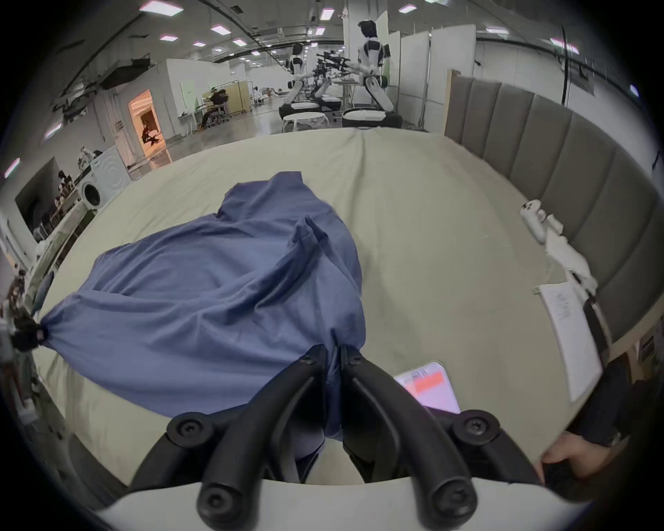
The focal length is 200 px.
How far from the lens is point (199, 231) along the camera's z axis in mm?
279

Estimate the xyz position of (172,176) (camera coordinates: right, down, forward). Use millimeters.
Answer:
(-618, -344, 545)

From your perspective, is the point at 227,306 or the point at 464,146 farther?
the point at 464,146

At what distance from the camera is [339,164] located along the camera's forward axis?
1.490ft

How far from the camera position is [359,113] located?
1.802 meters

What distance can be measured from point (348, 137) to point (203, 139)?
5.132 m

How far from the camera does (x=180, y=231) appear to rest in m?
0.276

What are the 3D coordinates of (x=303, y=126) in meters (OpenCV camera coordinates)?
(-0.192, -0.948, 1.112)

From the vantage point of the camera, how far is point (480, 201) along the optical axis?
1.148ft

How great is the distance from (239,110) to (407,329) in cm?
808.4

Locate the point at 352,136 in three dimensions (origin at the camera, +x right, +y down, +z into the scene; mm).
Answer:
(78, -494, 648)

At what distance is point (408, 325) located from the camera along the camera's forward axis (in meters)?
0.195

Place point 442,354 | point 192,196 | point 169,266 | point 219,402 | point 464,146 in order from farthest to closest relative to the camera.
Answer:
point 464,146
point 192,196
point 169,266
point 442,354
point 219,402

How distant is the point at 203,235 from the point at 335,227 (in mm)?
216

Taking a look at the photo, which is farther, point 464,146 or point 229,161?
point 464,146

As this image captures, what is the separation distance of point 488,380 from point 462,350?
5.1cm

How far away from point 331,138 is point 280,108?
3292 millimetres

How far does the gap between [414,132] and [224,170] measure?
837 millimetres

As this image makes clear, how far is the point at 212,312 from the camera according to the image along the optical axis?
0.172 meters

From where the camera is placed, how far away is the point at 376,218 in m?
0.306

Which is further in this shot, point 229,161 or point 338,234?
point 229,161

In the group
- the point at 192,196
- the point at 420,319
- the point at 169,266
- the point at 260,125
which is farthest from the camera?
the point at 260,125

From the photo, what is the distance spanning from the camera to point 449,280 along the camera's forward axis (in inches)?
8.96
